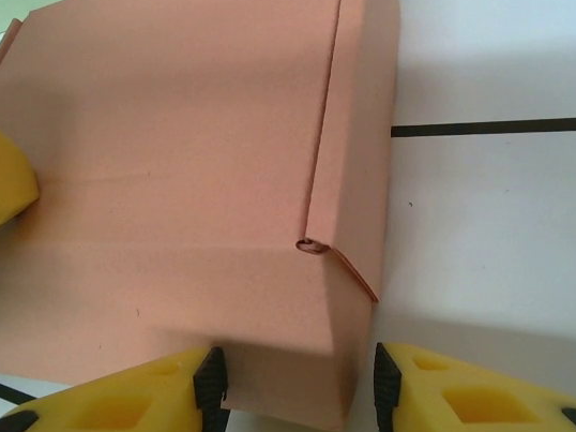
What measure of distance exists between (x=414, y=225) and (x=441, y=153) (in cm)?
2.2

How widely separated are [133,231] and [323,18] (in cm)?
6.8

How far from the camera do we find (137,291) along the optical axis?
0.099 m

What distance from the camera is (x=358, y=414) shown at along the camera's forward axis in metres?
0.099

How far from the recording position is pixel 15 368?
0.121 meters

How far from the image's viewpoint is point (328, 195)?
0.082 m

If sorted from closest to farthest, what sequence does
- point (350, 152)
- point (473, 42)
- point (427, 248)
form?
point (350, 152)
point (427, 248)
point (473, 42)

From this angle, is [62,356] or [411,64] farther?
[411,64]

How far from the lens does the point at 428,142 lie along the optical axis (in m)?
0.120

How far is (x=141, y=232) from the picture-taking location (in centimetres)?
9.9

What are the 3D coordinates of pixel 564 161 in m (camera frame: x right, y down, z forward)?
(0.068, -0.013, 0.103)

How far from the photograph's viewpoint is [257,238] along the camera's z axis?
8.6 centimetres

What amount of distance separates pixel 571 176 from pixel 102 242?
0.376 ft

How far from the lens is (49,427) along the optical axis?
0.060 metres

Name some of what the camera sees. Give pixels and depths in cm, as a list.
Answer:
- paper box [181, 144]: 10.5 cm

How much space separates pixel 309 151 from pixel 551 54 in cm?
8.1

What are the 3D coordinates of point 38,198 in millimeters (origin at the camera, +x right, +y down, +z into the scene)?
(-71, -5, 119)

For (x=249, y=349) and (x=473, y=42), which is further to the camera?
(x=473, y=42)
